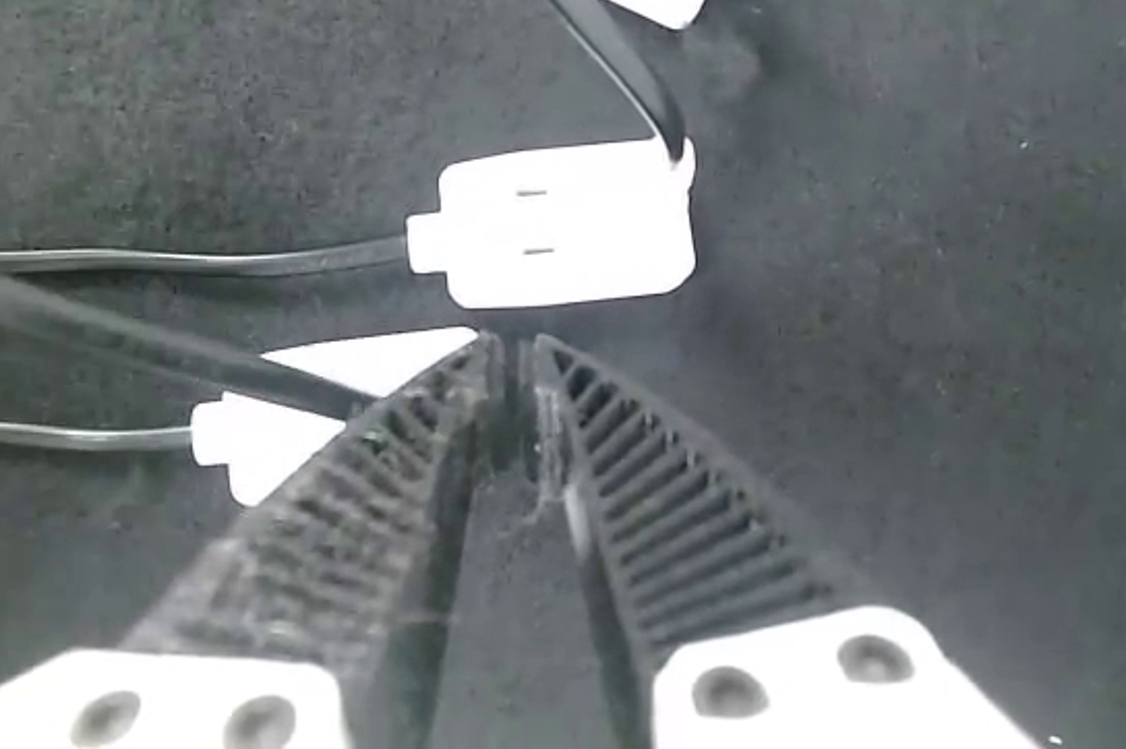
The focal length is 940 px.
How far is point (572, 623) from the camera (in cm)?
18.8
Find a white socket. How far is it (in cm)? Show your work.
Pixel: (555, 234)
Edges: (406, 240), (688, 214)
Size in pixels = √((688 − 406)² + (240 − 214)²) = 283 px
True size ≈ 5.6 cm
Depth = focal length × true size / size in pixels = 940 × 5.6 / 283 = 18.6 cm
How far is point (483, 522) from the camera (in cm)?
18.9
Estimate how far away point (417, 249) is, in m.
0.187
